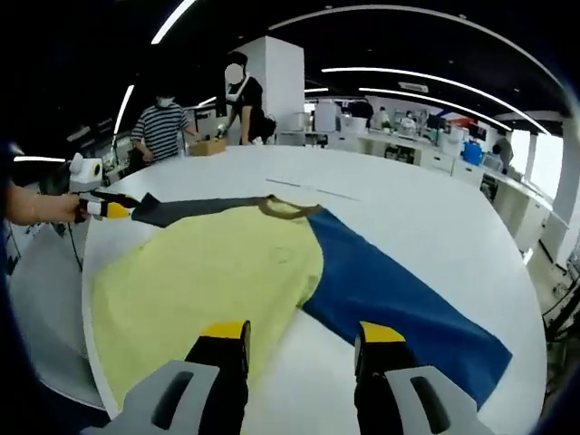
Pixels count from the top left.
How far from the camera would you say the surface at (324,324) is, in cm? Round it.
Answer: 18 cm
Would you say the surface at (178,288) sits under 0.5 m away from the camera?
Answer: yes
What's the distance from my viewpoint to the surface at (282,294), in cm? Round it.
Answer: 20 cm
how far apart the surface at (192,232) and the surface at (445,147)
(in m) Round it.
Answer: 2.42 m
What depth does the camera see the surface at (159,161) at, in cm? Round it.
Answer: 129 cm
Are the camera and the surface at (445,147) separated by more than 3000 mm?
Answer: no
